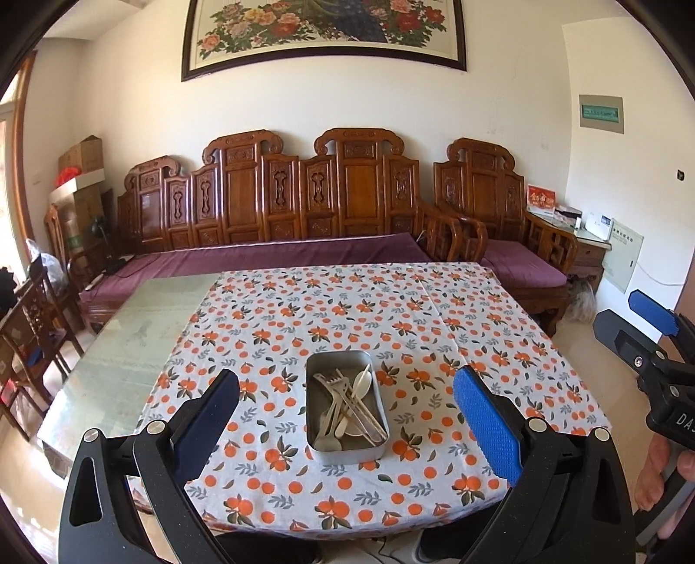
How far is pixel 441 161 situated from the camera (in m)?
1.453

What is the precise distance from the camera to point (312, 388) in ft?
1.595

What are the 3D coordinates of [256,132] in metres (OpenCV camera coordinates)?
(-0.527, -0.954, 1.286)

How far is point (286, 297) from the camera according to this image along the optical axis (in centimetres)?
76.6

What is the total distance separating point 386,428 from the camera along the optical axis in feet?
1.190

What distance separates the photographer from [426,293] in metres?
0.782

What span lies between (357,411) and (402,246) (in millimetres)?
1087

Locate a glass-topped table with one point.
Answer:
(143,330)

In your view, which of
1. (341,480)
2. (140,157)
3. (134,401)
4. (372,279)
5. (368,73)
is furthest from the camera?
(140,157)

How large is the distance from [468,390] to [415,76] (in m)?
1.780

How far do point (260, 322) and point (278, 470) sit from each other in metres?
0.403

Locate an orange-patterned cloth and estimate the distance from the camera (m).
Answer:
[348,304], 0.734 m

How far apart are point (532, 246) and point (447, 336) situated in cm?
135.4

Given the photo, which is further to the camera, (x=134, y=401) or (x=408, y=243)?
(x=408, y=243)

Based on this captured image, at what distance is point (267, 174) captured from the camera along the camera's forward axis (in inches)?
55.02

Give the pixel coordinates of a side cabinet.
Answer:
(587, 252)

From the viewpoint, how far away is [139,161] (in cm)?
127.2

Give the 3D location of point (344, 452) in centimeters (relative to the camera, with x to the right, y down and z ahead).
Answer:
(-0.3, 21.9, 32.7)

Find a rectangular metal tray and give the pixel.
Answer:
(313, 434)

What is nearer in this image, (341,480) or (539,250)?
(341,480)

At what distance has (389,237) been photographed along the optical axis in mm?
1496
